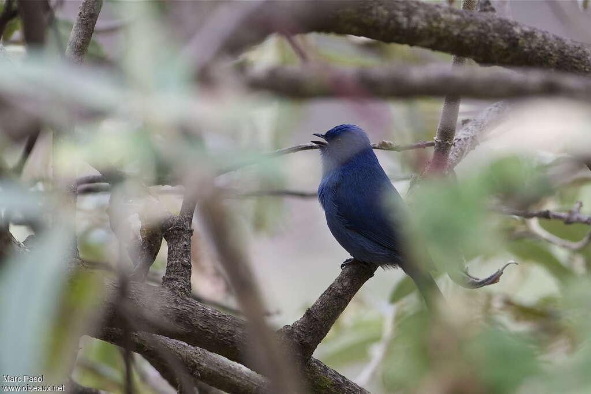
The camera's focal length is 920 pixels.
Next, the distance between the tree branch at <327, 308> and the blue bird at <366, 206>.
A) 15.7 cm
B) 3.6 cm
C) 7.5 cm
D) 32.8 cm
A)
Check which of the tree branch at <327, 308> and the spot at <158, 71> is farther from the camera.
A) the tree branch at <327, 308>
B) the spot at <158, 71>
A)
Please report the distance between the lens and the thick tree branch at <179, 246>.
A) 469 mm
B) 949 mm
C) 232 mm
A)
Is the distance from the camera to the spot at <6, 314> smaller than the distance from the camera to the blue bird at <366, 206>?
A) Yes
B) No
A)
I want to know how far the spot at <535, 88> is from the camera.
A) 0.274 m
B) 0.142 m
A)
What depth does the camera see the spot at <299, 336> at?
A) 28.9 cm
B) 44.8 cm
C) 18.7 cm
B)
